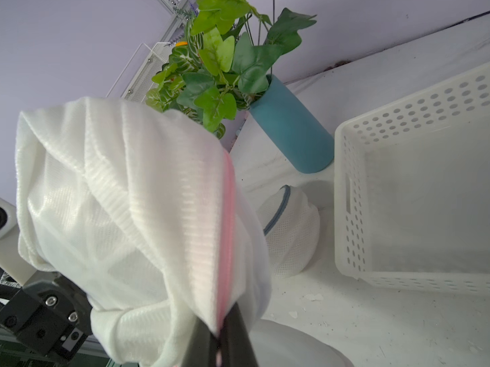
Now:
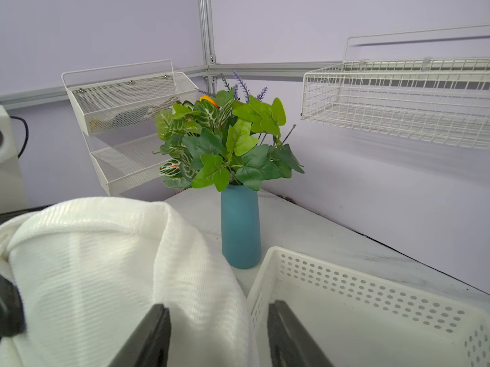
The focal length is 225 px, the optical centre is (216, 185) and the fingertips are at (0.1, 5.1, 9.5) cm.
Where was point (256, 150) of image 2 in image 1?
[239, 48]
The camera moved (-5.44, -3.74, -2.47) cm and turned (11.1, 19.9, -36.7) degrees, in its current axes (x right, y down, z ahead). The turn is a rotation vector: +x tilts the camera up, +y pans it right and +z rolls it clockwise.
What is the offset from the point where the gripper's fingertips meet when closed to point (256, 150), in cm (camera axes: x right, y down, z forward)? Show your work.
Same point in image 1: (239, 48)
Lens distortion: small, but non-square pixels can throw off triangulation
Estimated depth ≈ 32.8 cm
Right of the camera ≈ 5.8 cm
Down from the camera ≈ -4.8 cm
From the fingertips = (right, down, depth) − fingertips = (5.8, -4.8, 32.8) − (0.1, 5.1, 9.5) = (5.7, -9.9, 23.3) cm
Would the fingertips close on that exact spot? no
